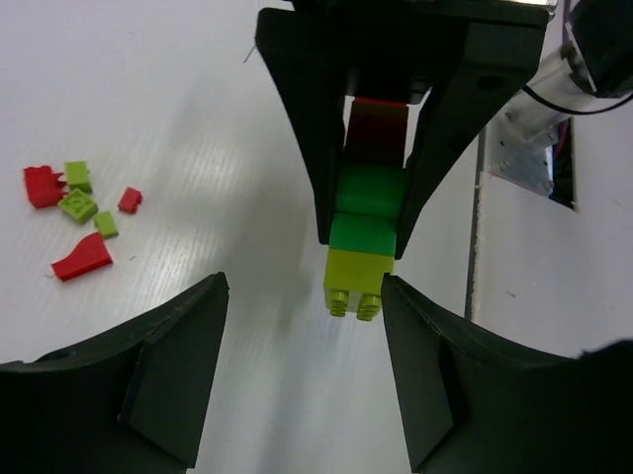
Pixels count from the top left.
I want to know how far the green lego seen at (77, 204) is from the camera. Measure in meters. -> approx. 0.254 m
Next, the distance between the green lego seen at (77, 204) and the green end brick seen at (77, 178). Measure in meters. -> approx. 0.018 m
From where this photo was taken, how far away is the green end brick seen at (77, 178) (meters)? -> approx. 0.253 m
